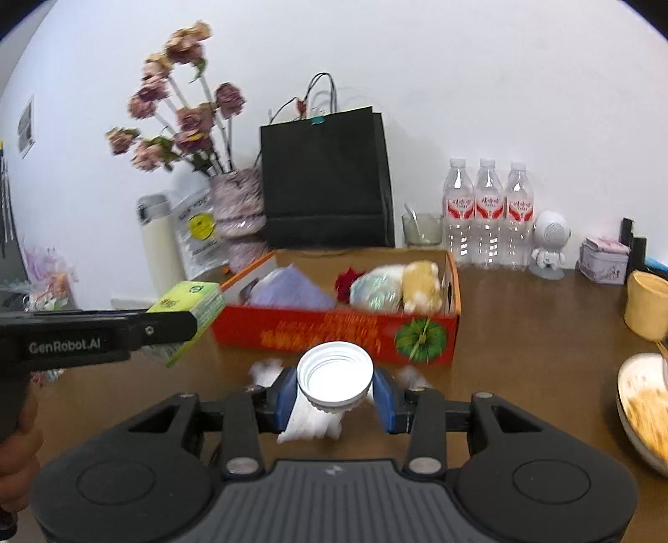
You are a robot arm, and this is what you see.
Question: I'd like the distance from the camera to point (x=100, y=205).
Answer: I'd say 0.93 metres.

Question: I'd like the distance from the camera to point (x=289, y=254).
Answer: I'd say 0.57 metres.

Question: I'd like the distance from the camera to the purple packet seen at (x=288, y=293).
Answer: I'd say 0.45 metres.

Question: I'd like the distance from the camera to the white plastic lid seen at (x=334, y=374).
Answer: I'd say 0.14 metres.

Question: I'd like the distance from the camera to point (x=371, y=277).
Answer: I'd say 0.46 metres.

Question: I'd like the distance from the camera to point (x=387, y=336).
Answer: I'd say 0.33 metres.

